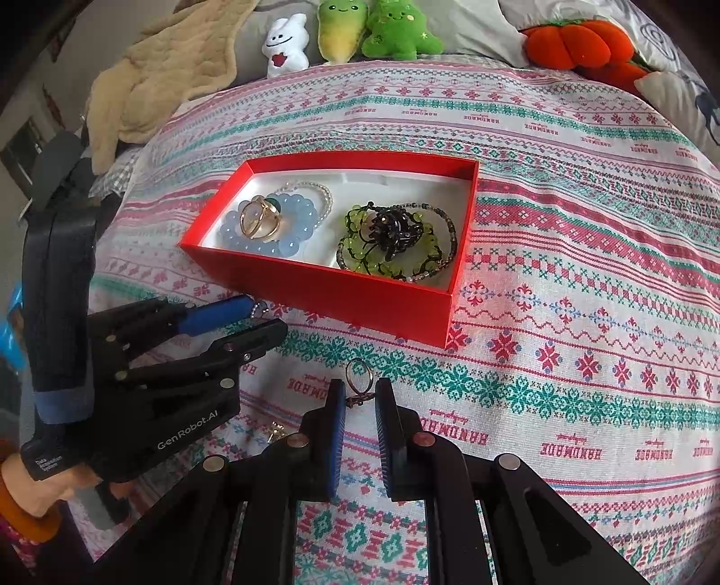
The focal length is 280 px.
The bedspread at <562, 251> is at a depth of 0.145 m.
The distance from the camera to the point at <533, 429> comes out to 0.113 m.
The depth at the point at <423, 268> is 0.117 m.
The picture puts the point at <330, 179> at a depth of 0.172 m.
The point at <413, 475> is at a depth of 0.067 m.
